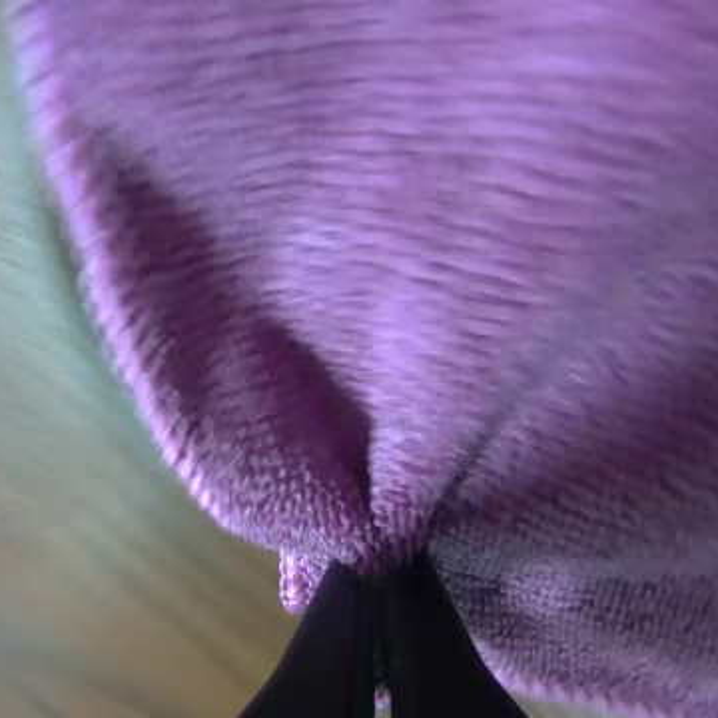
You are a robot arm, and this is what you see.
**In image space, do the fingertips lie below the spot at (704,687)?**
No.

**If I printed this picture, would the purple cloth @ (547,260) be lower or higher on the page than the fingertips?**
Higher.

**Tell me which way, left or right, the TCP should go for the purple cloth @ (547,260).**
Right.

